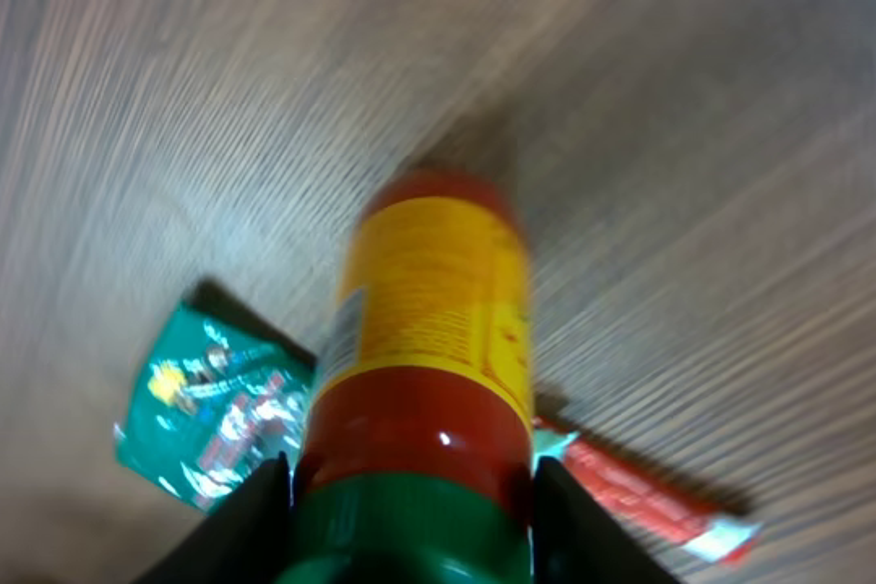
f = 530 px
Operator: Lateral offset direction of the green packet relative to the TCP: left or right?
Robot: left
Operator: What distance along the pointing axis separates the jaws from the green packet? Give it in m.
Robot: about 0.143 m
